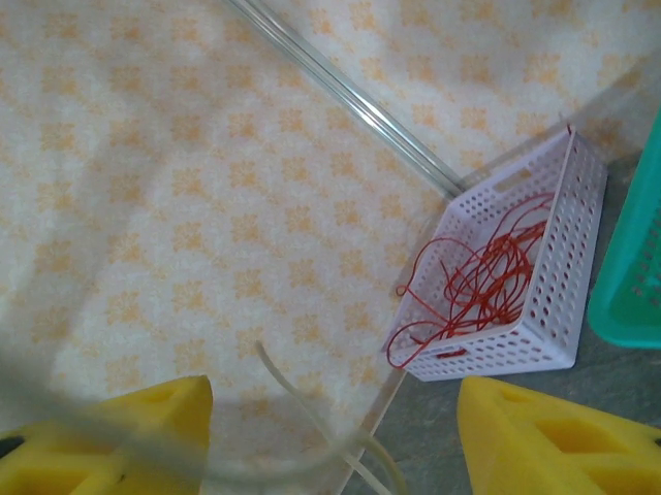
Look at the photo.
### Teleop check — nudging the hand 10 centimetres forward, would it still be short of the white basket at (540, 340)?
yes

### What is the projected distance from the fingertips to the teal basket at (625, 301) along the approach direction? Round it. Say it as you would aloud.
fifteen centimetres

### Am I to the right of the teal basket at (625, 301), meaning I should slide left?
no

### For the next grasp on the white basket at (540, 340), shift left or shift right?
right

